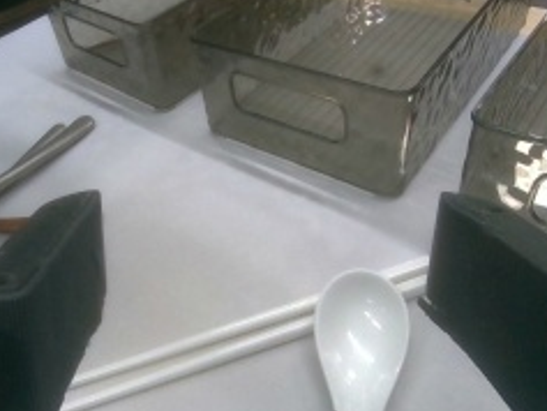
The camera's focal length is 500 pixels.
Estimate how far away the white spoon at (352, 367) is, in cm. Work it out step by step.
Actual size ≈ 3.3 cm
Edges: (324, 367), (400, 367)
Size in pixels = 400 − 324 = 76 px
Depth = focal length × actual size ÷ size in pixels = 500 × 3.3 ÷ 76 = 21.7 cm
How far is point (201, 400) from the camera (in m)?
0.231
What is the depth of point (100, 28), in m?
0.397
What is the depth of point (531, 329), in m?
0.072
